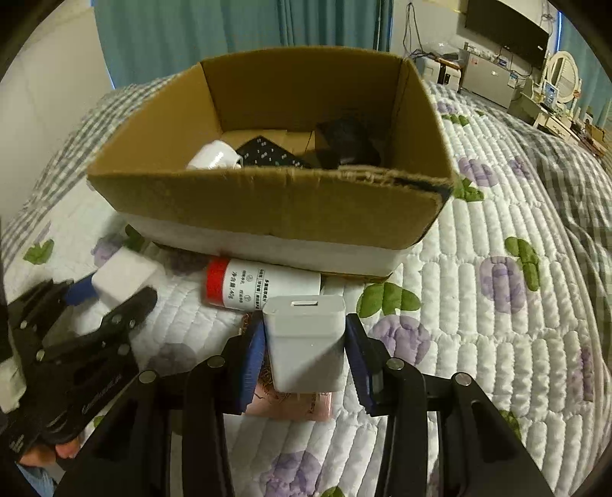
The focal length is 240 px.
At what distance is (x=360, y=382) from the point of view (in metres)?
0.077

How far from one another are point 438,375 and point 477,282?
7.6 cm

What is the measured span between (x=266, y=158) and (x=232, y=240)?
0.380ft

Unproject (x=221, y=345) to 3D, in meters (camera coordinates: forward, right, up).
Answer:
(0.152, -0.059, -0.063)

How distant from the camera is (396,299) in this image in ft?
0.534

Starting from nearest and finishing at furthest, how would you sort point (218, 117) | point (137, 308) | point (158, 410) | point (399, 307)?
point (158, 410), point (137, 308), point (399, 307), point (218, 117)

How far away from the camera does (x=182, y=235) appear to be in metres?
0.141

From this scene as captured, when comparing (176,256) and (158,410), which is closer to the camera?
(158,410)

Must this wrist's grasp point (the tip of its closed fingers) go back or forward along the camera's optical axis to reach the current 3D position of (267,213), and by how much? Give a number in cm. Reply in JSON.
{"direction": "back", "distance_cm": 2.5}

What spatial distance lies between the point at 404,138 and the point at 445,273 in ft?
0.358

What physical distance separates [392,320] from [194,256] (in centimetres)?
16.8

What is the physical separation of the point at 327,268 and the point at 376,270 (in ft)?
0.104

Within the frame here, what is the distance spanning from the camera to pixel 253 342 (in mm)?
93

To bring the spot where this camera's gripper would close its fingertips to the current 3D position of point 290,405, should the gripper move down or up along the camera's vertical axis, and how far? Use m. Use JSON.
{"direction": "down", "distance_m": 0.059}

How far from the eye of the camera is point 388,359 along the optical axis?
79mm

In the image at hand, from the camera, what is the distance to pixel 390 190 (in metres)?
0.080

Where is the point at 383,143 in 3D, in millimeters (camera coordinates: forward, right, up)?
(230, 87, 125)

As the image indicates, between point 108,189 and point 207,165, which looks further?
point 207,165

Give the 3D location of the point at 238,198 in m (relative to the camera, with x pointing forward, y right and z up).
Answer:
(0.097, -0.029, 0.025)

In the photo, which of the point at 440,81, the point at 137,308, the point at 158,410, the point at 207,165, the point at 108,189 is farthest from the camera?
the point at 440,81

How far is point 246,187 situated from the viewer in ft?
0.294

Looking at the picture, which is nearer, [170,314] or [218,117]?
[170,314]

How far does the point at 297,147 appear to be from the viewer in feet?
0.779

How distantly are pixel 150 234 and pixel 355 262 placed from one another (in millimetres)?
153

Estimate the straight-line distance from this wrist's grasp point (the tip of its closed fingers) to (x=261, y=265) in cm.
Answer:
5.0

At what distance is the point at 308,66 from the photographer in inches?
7.05

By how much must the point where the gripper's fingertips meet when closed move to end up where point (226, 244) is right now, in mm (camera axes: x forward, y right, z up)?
(10, -49, 44)
